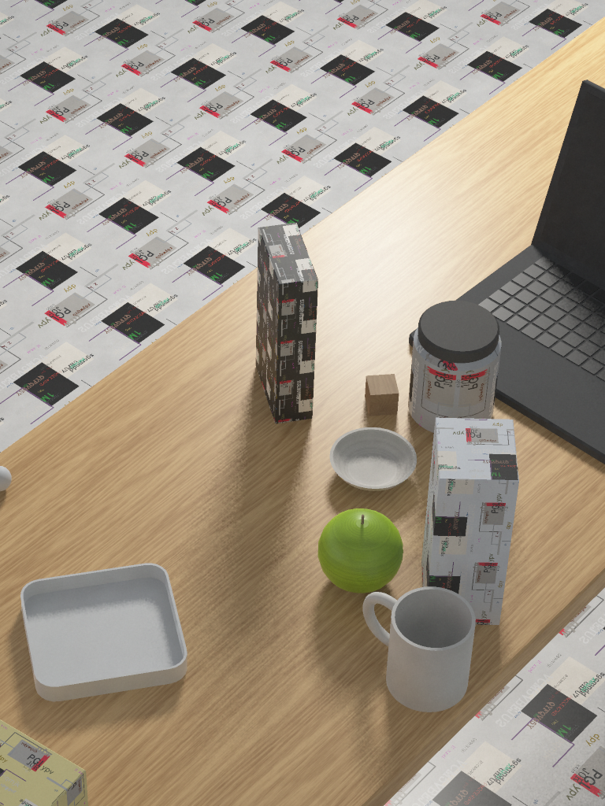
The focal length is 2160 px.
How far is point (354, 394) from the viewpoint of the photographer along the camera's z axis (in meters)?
2.122

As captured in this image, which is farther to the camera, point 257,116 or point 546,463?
point 257,116

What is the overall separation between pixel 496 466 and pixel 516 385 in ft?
1.102

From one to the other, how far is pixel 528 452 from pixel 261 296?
29.6 cm

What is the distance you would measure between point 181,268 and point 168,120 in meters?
0.399

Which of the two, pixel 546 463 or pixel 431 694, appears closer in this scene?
pixel 431 694

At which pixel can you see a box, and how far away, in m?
(471, 512), 1.810 m

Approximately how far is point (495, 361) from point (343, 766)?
442mm

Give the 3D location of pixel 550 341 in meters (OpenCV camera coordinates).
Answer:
(0.249, -0.062, 2.168)

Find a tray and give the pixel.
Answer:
(103, 632)

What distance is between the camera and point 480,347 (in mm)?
2011

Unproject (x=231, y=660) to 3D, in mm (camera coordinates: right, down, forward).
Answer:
(-62, 224, 1872)

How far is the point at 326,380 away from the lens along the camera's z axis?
2136mm

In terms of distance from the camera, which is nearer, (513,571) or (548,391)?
(513,571)

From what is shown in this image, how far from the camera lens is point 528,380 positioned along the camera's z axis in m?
2.126

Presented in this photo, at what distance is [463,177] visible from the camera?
2382 mm

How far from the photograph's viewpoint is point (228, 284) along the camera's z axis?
3414 millimetres

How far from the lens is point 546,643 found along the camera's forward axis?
1.929 metres

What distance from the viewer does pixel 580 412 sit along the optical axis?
2096 mm
